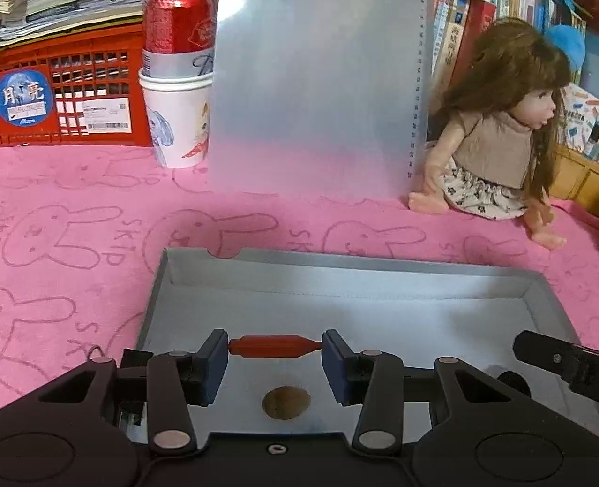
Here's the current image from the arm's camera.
Query: Need to know the nearer one: the small red rod at (274,346) or the brown disc at (286,402). Tell me briefly.
Result: The small red rod is closer to the camera.
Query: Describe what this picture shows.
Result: A black two-fingered gripper is over a grey tray on a pink rabbit-patterned cloth, with a basket, a can, paper cups, a translucent sheet, a doll and books behind it.
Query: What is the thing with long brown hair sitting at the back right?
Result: A doll
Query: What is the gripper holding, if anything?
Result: A small reddish-orange object
Query: Can you tell if the surface at (227,459) is more than 3 in away from the camera?
Result: no
Query: Which lies at a shorter distance from the camera: the doll at (499,132) or the grey tray at (378,270)? Tell me briefly.
Result: the grey tray
Query: Let me know the depth of the paper cup at (179,84). Tell me briefly.
Result: Around 10.7 in.
